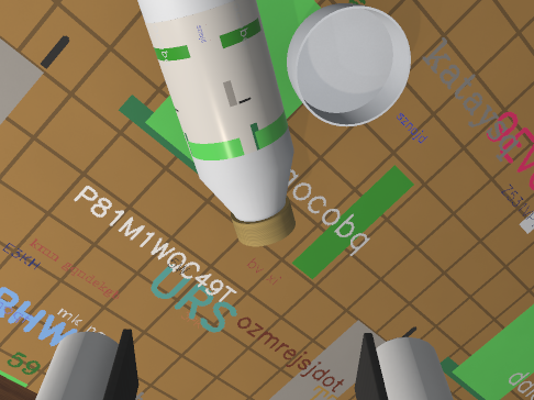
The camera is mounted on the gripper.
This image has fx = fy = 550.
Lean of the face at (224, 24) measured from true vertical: 73 deg
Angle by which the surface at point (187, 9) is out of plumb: 77 deg
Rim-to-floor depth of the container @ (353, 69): 0.7 inches
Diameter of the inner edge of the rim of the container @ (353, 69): 2.1 inches
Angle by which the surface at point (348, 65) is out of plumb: 90 deg
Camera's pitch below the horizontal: 63 deg
